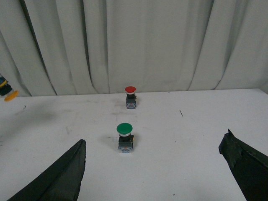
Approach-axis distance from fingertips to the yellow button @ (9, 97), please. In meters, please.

0.286 meters more.

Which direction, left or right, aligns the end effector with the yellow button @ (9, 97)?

My answer: left.

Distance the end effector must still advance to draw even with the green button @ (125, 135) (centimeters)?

22.5 centimeters or so.

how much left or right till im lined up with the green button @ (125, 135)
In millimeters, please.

31 millimeters left, roughly.

